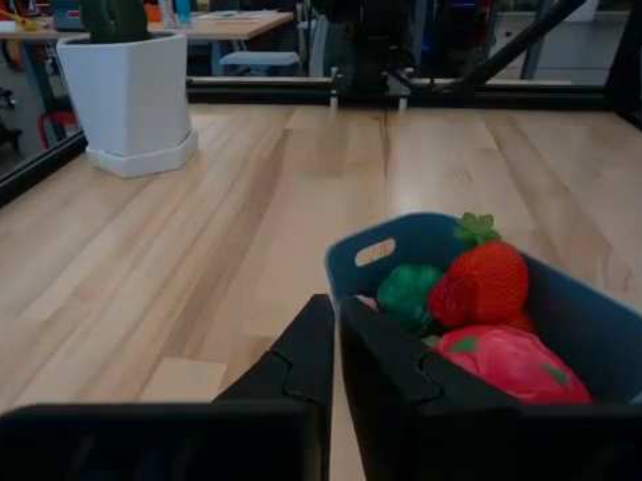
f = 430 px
Seen from the camera, the spot at pixel x=194, y=217 lies at a depth of 40.9 cm.
Seen from the camera, the spot at pixel x=574, y=162 lies at a depth of 51.6 cm.
Seen from the camera, the spot at pixel x=367, y=255 lies at a depth of 29.7 cm.
Seen from the camera, the spot at pixel x=187, y=246 lies at a depth of 36.6 cm.
Seen from the camera, the spot at pixel x=519, y=96 lies at a depth of 68.1 cm.
Seen from the camera, the spot at pixel x=31, y=356 lies at a depth of 26.4 cm.
The camera's distance to the spot at pixel x=46, y=139 comes out to 274.0 cm.
A string stretched from the spot at pixel x=187, y=246 to the spot at pixel x=194, y=217 would measure 5.1 cm.
